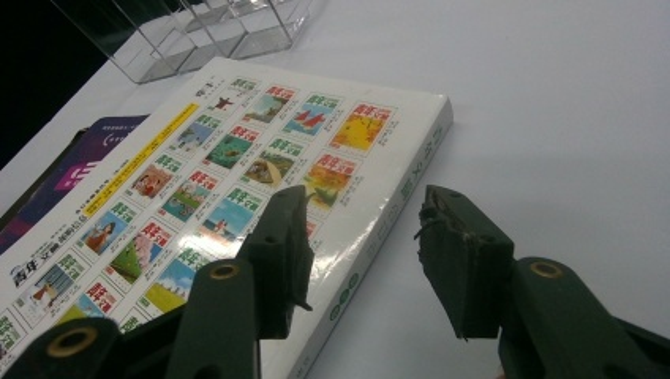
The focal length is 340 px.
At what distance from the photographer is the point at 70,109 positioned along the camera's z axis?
1.524ft

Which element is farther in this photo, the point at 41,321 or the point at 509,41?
the point at 509,41

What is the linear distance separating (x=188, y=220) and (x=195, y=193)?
0.65 inches

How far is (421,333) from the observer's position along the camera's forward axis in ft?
0.408

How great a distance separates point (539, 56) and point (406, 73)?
0.073 metres

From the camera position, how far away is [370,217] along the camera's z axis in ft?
0.480

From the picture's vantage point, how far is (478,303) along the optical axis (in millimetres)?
72

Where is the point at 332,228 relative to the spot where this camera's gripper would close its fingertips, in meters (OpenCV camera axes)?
(-0.010, 0.010, 0.036)

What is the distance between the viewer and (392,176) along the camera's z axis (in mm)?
154

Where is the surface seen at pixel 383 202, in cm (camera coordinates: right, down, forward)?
(2.1, 0.6, 14.8)

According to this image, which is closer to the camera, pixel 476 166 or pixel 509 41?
pixel 476 166

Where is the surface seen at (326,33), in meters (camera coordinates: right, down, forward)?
(-0.007, -0.134, 0.293)

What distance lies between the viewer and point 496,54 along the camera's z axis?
194 millimetres

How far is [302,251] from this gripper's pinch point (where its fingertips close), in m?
0.030

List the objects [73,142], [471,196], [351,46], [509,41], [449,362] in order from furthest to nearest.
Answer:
[73,142]
[351,46]
[509,41]
[471,196]
[449,362]

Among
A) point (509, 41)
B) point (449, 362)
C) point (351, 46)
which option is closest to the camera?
point (449, 362)

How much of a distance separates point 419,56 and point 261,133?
0.114 metres

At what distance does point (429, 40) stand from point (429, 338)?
189 millimetres

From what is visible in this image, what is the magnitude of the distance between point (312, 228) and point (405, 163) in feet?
0.168

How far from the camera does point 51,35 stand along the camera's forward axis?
44.18 inches

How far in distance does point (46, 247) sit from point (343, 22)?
264 mm

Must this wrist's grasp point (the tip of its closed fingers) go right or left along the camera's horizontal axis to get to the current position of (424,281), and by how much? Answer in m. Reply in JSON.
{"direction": "right", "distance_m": 0.027}

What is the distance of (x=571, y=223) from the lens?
4.94 inches

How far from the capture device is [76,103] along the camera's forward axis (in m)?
0.470

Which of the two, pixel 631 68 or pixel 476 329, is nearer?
pixel 476 329

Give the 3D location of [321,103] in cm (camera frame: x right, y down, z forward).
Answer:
(-0.7, -4.9, 19.5)

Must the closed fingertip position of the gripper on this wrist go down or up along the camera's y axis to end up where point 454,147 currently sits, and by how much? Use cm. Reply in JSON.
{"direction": "up", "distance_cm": 2.7}
